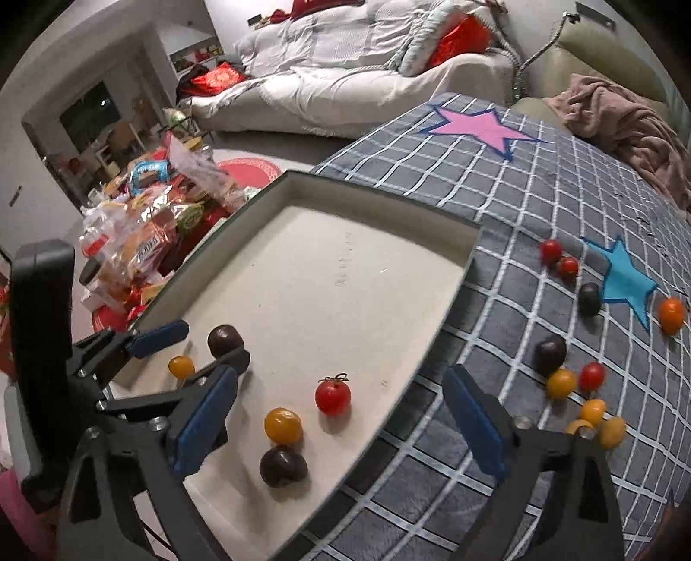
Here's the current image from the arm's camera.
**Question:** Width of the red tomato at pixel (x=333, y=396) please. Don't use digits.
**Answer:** Twenty-two millimetres.

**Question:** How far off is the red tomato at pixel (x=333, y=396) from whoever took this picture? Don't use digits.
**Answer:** One hundred forty-four millimetres.

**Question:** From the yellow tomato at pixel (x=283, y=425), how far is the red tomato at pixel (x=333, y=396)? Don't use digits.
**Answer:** Thirty-four millimetres.

